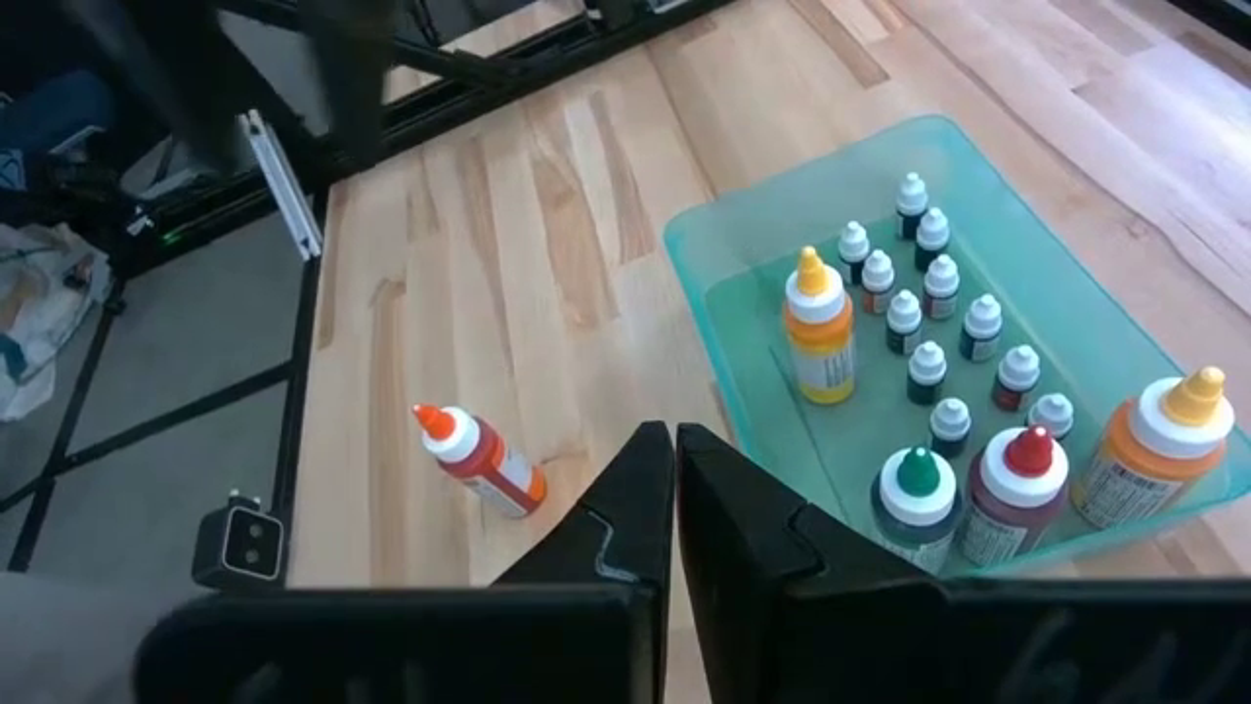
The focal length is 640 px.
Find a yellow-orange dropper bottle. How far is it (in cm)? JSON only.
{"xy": [814, 327], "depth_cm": 31.6}
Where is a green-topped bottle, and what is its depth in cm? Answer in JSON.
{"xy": [911, 487], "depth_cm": 24.2}
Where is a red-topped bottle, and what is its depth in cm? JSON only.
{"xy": [1015, 480], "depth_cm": 23.6}
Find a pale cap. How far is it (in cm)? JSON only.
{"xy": [1164, 448], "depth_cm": 23.2}
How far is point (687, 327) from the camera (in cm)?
44.3
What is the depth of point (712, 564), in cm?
8.3
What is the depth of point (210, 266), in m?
2.357
